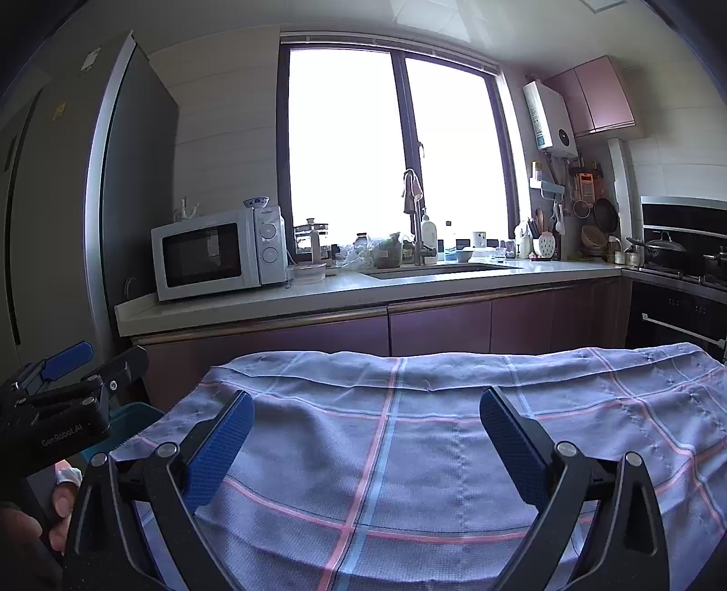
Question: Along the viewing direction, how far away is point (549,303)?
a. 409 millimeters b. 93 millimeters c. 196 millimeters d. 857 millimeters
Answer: d.

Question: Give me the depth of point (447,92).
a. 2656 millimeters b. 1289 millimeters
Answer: b.

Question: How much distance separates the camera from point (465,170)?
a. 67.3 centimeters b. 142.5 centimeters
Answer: b.

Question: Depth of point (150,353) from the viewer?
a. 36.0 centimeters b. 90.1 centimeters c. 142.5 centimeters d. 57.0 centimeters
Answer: d.

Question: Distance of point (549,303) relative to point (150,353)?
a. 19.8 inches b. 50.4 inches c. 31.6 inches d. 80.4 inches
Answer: b.

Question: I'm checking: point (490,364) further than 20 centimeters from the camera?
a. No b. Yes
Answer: b.

